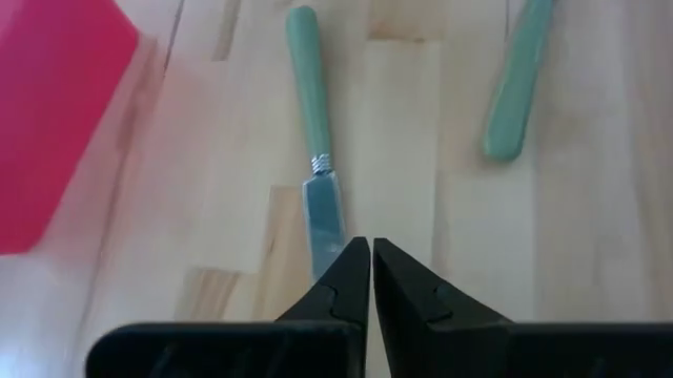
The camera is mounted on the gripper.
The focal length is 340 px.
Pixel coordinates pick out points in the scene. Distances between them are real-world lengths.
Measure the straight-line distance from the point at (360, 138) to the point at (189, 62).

126 mm

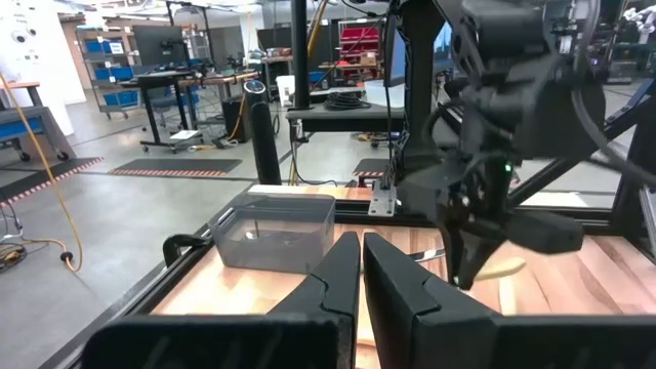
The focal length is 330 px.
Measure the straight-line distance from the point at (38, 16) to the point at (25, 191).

2745 mm

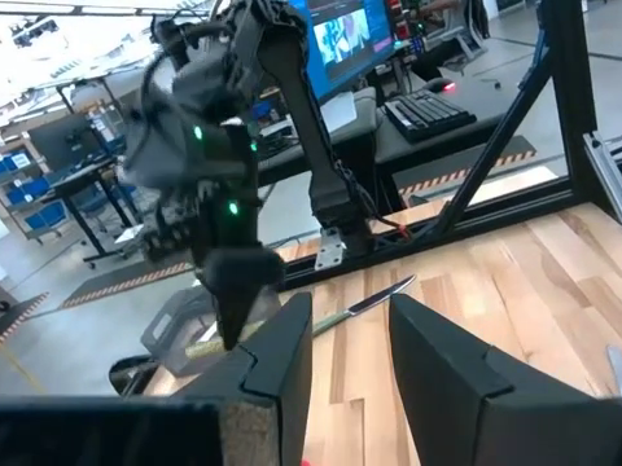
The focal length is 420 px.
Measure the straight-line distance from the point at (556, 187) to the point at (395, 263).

281 mm

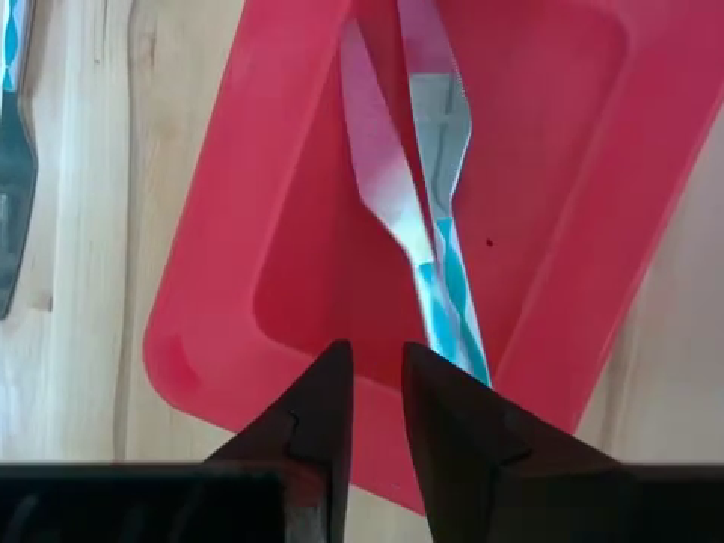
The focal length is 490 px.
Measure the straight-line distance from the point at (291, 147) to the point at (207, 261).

62 mm

